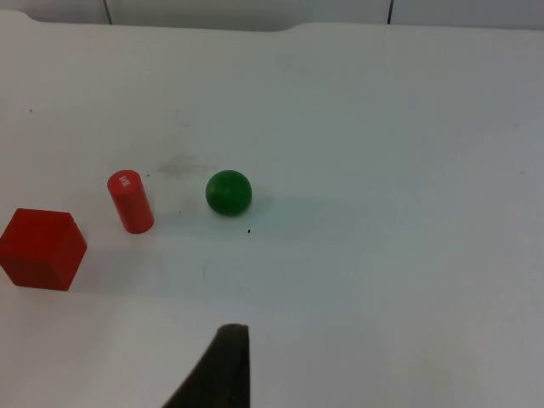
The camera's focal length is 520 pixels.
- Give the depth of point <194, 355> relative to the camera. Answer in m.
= 0.415
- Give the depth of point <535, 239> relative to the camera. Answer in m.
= 0.486
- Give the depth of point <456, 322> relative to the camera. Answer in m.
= 0.431
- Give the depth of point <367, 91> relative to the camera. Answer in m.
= 0.635
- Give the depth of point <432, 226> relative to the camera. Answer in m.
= 0.498
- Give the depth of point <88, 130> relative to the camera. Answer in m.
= 0.592
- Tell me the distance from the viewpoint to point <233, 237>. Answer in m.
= 0.492
